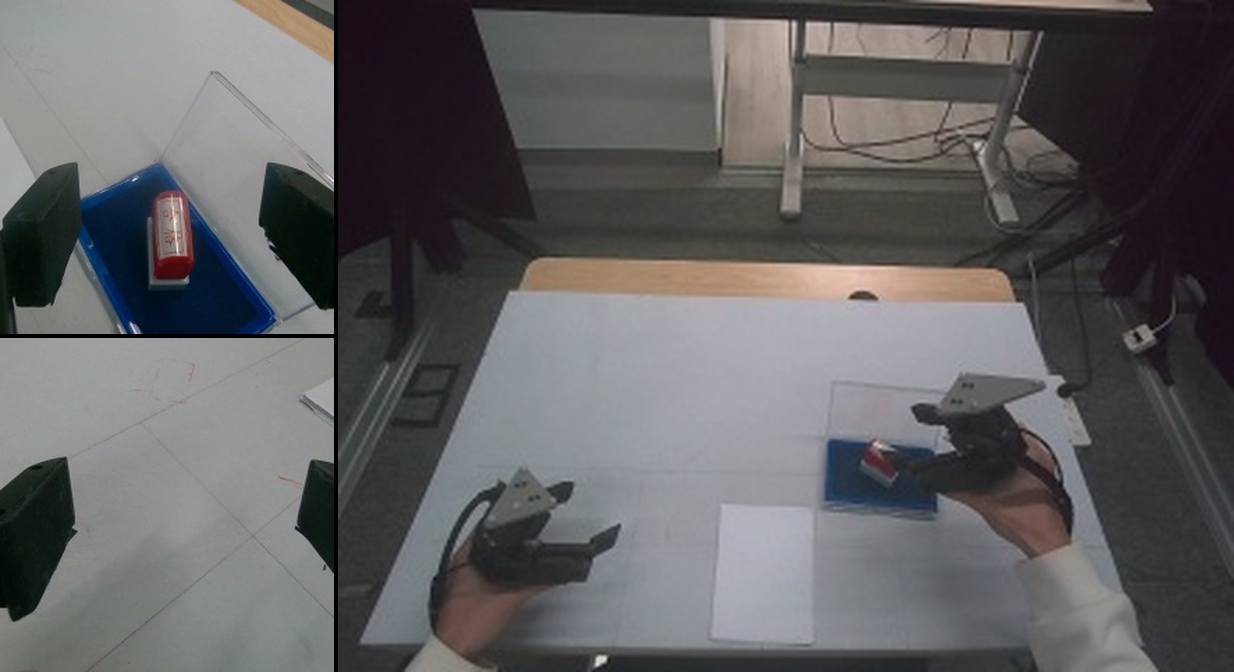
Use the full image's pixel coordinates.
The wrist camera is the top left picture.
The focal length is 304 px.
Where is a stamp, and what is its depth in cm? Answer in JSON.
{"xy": [170, 233], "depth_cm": 15.7}
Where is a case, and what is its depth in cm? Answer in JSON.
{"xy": [121, 235], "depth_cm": 20.6}
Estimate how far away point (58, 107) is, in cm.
29.0
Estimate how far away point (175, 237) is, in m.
0.156
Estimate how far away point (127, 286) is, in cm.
18.8
